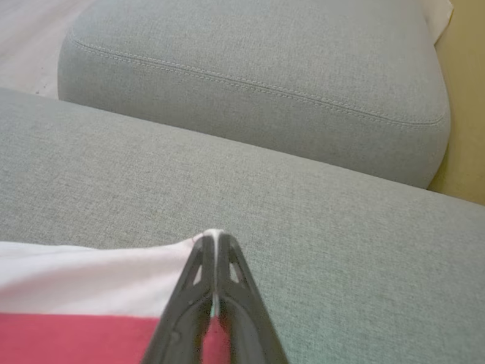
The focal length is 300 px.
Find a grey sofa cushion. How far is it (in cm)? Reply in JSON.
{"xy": [280, 63], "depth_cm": 37.8}
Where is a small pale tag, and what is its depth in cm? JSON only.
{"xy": [435, 3], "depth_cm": 58.5}
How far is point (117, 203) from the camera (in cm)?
19.6
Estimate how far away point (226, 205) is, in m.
0.20
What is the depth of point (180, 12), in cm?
41.7
